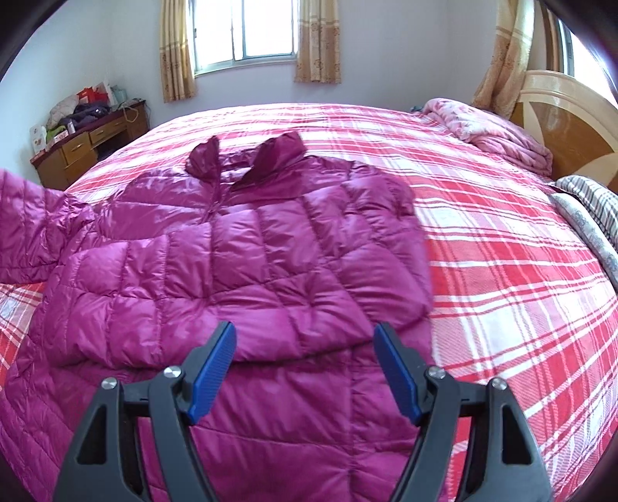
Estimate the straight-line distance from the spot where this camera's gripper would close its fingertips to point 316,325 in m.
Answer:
0.01

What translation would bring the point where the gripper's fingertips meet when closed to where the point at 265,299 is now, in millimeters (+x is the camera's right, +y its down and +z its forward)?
(-26, -12, 31)

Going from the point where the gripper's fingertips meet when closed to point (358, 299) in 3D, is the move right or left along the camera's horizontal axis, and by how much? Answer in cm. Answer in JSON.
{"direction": "right", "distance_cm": 3.7}

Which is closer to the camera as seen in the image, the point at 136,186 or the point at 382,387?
the point at 382,387

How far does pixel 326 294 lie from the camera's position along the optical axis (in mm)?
158

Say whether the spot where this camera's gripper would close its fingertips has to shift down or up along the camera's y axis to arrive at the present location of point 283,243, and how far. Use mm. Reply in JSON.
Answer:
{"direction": "up", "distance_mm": 52}

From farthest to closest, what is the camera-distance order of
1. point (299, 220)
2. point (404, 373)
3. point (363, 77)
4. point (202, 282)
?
point (363, 77)
point (299, 220)
point (202, 282)
point (404, 373)

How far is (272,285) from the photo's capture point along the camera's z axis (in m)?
0.17

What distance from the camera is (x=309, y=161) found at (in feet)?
0.98

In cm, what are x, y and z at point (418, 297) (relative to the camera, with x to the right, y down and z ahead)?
(8.0, 2.3, 14.7)

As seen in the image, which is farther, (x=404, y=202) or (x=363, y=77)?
(x=363, y=77)

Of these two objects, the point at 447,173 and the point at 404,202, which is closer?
the point at 404,202

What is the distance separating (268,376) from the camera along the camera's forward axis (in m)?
0.13

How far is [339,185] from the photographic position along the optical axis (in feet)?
0.78

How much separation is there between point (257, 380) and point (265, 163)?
232 millimetres

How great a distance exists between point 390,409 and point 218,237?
184mm

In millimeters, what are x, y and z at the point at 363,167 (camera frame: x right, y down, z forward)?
(82, -128, 289)

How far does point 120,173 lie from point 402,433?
0.69 m

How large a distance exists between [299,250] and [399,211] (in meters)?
0.10

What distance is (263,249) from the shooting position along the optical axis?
18.7 centimetres

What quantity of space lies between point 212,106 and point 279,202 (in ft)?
7.09

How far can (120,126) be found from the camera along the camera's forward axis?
1391mm

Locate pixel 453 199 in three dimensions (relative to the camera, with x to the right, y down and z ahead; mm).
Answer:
(237, -100, 305)

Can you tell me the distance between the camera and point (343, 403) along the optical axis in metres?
0.12

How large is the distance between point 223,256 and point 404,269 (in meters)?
0.14

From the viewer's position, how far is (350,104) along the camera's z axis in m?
1.65

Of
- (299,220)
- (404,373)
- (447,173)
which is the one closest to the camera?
(404,373)
